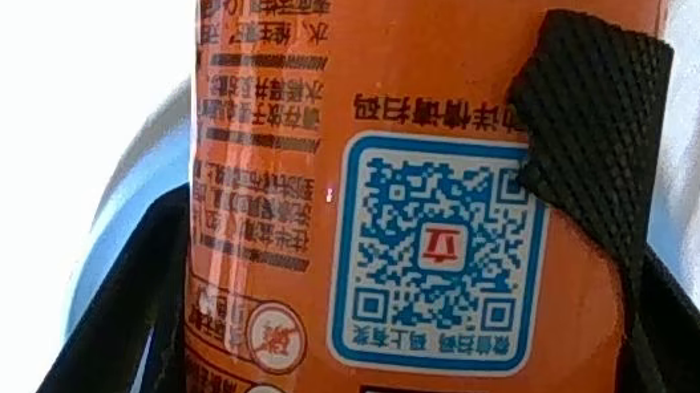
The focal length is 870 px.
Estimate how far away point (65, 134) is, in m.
0.248
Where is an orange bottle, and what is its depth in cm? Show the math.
Location: (408, 299)
Opposite edges: (193, 187), (586, 238)
Apparent span = sqrt((586 - 193)^2 + (238 - 187)^2) = 396 px
Physical span ≈ 4.3 cm
Distance = focal length * physical span / apparent span = 870 * 4.3 / 396 = 9.4 cm
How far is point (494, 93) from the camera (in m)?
0.084
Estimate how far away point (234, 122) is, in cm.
9.3
